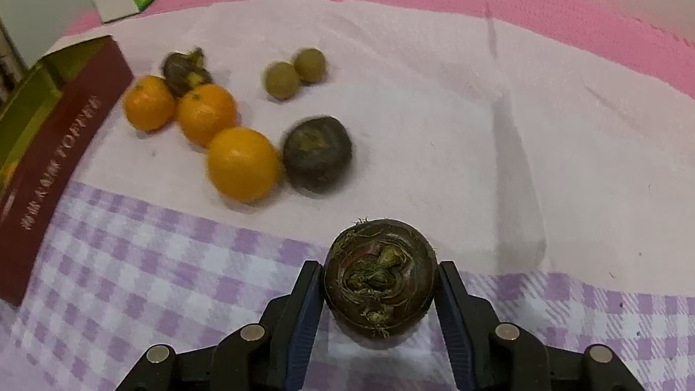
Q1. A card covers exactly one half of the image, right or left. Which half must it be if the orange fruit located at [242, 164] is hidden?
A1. left

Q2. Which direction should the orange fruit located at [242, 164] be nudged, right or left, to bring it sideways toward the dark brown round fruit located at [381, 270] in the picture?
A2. right

